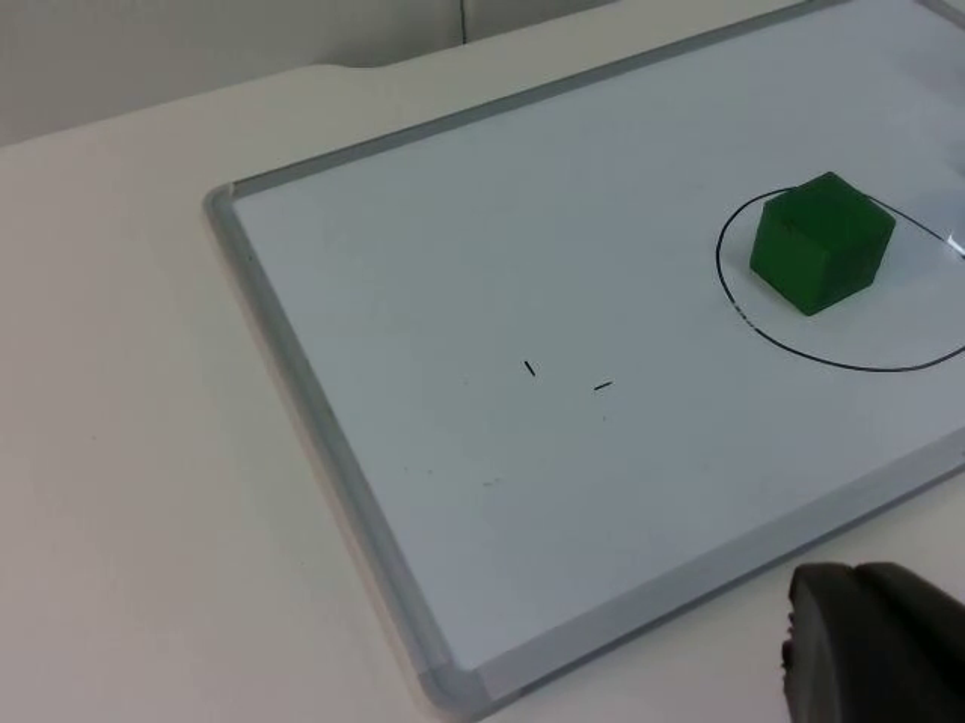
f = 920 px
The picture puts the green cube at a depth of 48.6 centimetres.
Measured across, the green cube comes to 7.5 centimetres.
